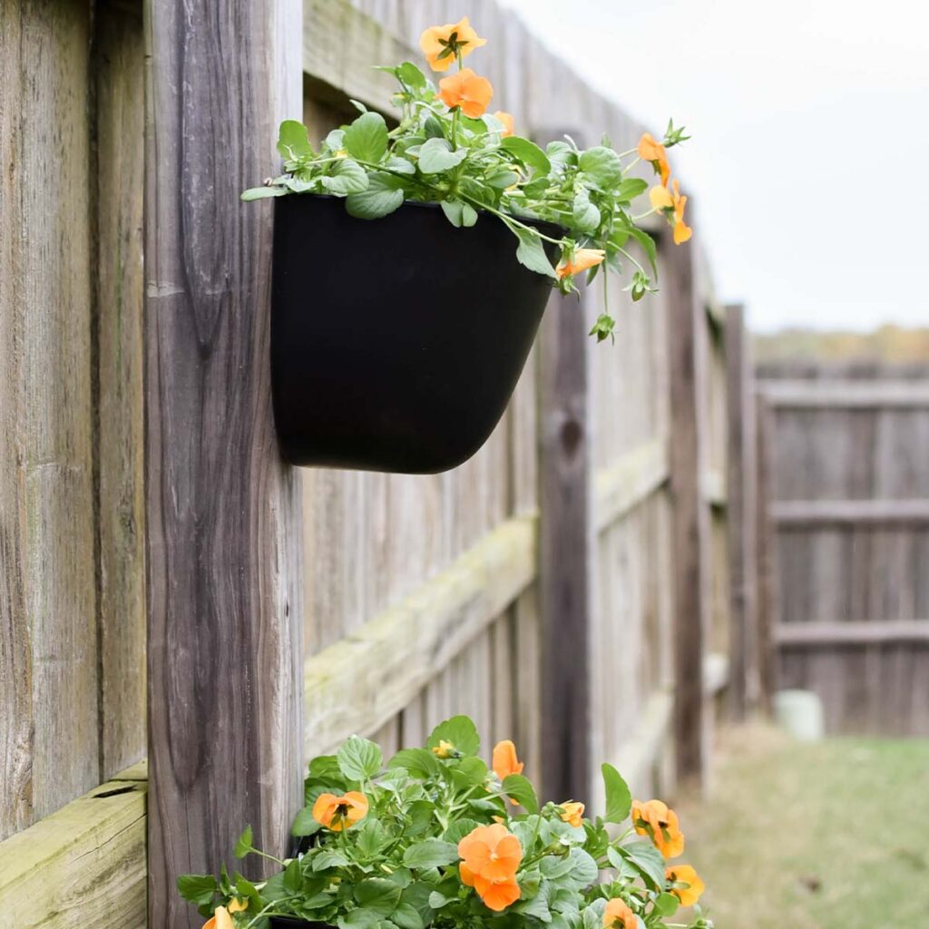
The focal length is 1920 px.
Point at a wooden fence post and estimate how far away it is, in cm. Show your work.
Location: (562, 539)
Edge pixels: (562, 130), (562, 799)
Span in the image = 799 - 130 = 669 px
Physical span ≈ 135.0 cm
Depth = focal length * physical span / span in the image = 1920 * 135.0 / 669 = 387.4 cm
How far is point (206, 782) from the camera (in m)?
2.147
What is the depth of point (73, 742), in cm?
214.6
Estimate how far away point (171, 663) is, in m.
2.132
